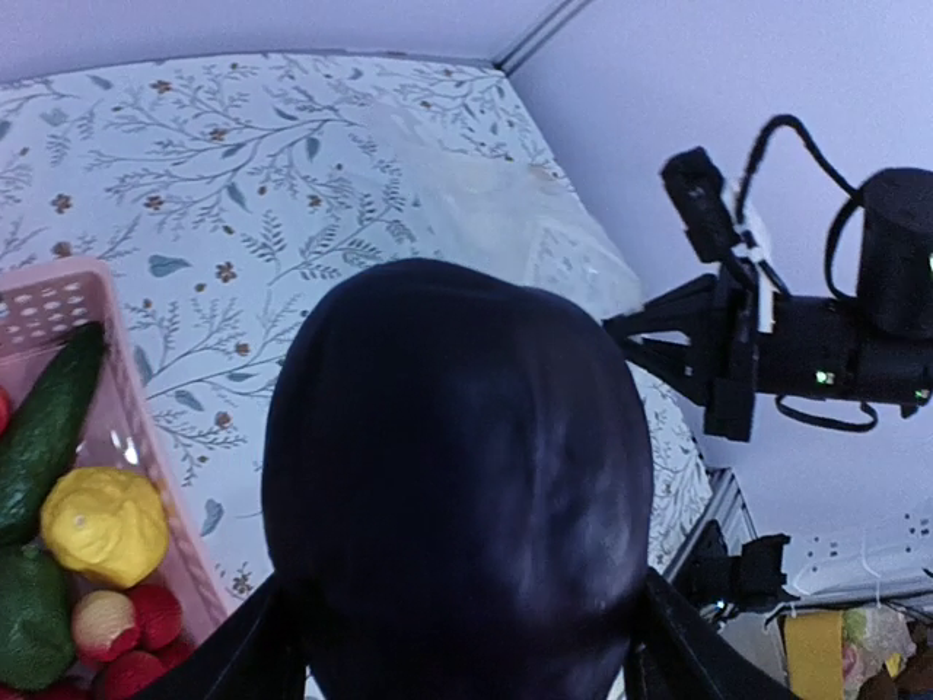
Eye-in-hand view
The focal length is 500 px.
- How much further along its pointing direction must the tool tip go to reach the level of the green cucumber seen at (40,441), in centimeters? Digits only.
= 9.2
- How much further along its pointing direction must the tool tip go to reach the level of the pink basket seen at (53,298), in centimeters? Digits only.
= 13.3
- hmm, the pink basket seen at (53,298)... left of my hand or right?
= left
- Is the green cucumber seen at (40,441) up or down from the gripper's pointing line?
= down
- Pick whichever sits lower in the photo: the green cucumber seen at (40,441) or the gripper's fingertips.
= the gripper's fingertips
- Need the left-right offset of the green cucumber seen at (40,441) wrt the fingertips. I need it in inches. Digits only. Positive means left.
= +9.0
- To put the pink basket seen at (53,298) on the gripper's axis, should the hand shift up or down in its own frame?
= up
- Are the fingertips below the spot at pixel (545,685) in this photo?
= no
